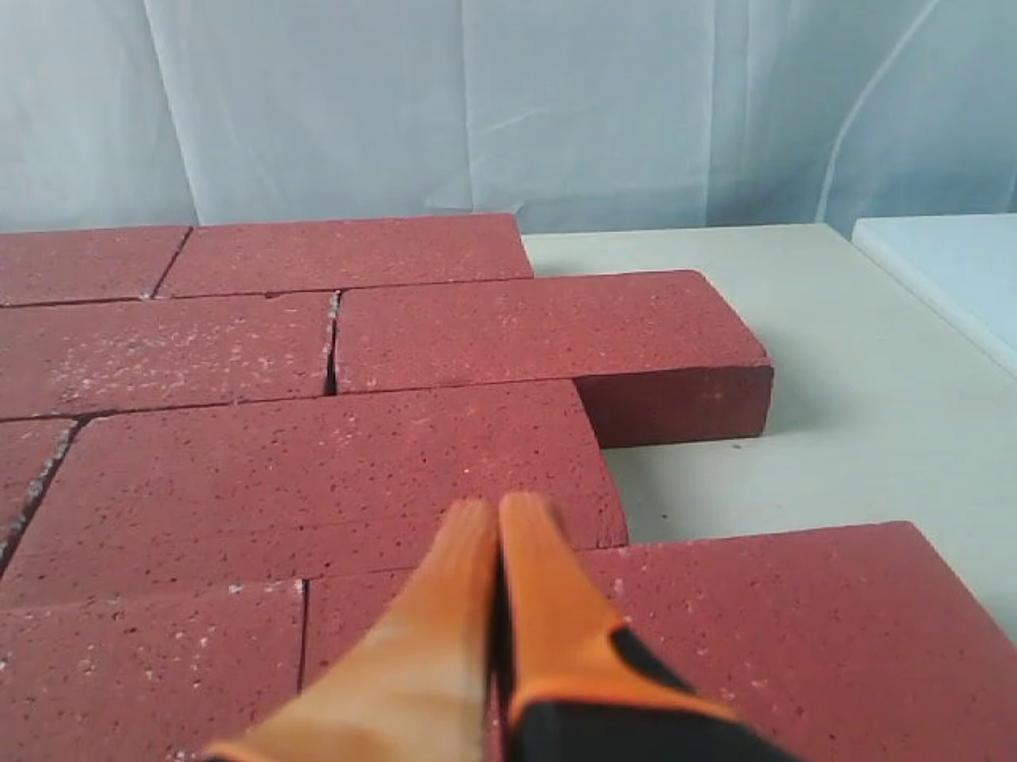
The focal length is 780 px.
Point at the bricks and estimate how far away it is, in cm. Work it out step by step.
Pixel: (304, 478)
Edge pixels: (37, 513), (605, 462)
Apparent size = sqrt((605 - 37)^2 + (513 - 462)^2) = 570 px
Actual size: about 23.6 cm
Depth = focal length * actual size / apparent size = 780 * 23.6 / 570 = 32.3 cm
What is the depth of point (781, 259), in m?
0.651
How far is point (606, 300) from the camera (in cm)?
47.7
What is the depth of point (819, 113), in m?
0.709
